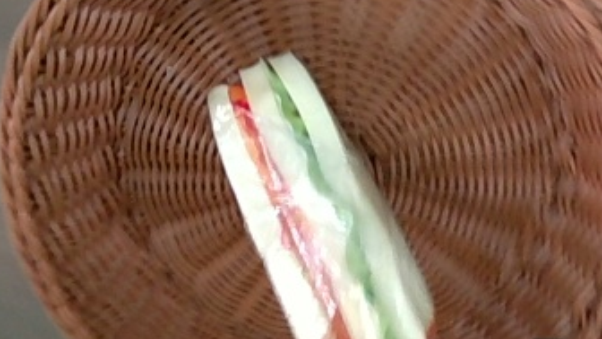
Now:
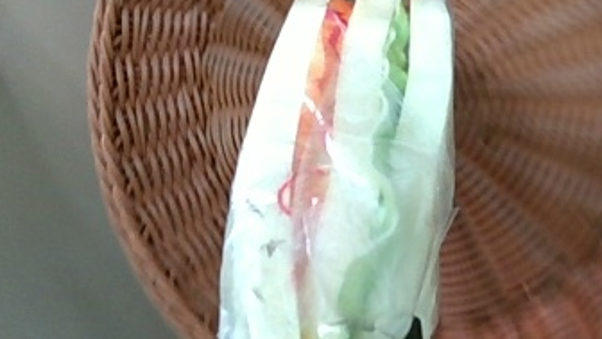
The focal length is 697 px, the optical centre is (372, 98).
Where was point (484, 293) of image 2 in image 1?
[458, 296]
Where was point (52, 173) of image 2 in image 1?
out of view
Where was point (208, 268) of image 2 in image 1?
out of view
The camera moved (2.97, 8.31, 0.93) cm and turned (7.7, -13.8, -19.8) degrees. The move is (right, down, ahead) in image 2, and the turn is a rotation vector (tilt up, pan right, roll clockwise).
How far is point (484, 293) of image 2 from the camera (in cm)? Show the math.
In image 1: (458, 296)
Lens distortion: small
Corrected for the turn = (458, 296) rotated by (-7.7, 13.8, 19.8) degrees = (544, 464)
Parallax in y = 464 - 293 = 171 px
Pixels from centre = 464 - 98 = 366 px
Depth = (focal length * move down - pixels from centre * move ahead) / parallax = (697 * 8.31 - 366 * 0.93) / 171 = (5792.07 - 340.38) / 171 = 5451.69 / 171 = 31.9 cm
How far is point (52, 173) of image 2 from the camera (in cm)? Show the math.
In image 1: out of view, so can't triangulate
Depth by eye ≈ 41.7 cm
